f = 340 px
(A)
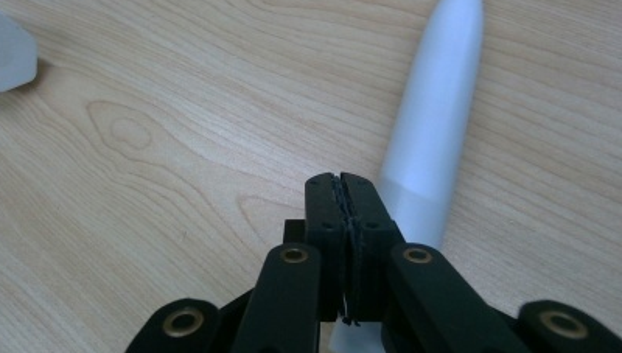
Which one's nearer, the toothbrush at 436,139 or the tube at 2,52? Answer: the toothbrush
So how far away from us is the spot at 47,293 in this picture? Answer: 13.3 centimetres
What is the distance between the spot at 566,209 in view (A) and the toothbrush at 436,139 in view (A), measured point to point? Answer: 5.2 centimetres
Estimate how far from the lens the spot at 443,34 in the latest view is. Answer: 13.8 centimetres
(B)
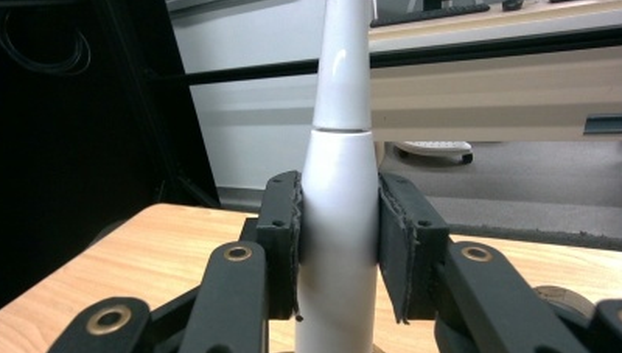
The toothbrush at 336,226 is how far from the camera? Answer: 9.4 centimetres
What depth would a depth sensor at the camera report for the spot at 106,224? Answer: 134.3 centimetres
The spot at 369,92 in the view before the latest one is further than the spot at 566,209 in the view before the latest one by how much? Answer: 2.8 centimetres
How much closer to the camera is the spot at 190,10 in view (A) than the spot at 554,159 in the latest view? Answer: 138.1 centimetres
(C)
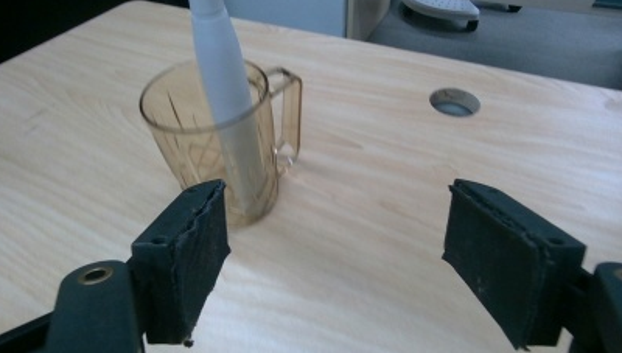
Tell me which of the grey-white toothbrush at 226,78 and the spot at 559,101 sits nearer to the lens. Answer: the grey-white toothbrush at 226,78
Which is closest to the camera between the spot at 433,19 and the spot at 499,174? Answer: the spot at 499,174
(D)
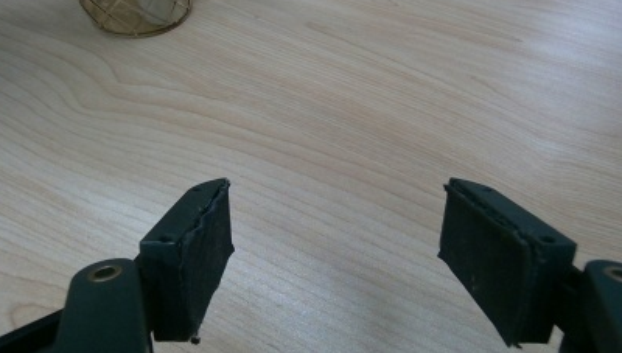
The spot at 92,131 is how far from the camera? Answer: 17.6 centimetres
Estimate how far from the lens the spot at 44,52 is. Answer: 20.8 centimetres
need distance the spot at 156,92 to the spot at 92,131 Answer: 4.0 centimetres
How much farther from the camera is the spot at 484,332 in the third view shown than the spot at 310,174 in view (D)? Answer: 3.1 centimetres
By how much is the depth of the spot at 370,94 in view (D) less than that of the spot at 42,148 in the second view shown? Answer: 92.1 centimetres
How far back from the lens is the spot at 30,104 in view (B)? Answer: 109.0 centimetres
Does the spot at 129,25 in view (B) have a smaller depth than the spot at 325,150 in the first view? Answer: no
